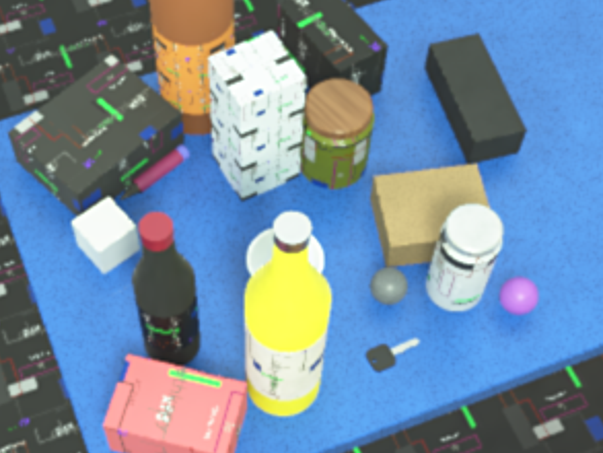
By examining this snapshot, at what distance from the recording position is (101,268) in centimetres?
116.7

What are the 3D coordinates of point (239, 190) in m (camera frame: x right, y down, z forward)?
(-0.069, -0.040, 1.220)

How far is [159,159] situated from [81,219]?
14.0 centimetres

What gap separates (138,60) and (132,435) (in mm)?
1634

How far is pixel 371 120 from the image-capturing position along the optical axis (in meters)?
1.186

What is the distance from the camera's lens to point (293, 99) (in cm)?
112.5

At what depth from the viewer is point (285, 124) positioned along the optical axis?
3.784ft

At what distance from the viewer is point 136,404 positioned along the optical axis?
1.026 meters

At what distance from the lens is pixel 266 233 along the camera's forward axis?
46.33 inches

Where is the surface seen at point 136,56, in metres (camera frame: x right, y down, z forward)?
(-0.384, -0.395, 2.533)

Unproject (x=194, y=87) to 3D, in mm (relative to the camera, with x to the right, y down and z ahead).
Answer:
(-119, -153, 1206)

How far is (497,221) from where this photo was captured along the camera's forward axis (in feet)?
3.545

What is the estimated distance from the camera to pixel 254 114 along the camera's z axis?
110.8 cm

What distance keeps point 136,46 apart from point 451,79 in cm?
141.1

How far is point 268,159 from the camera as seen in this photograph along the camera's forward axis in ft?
3.906
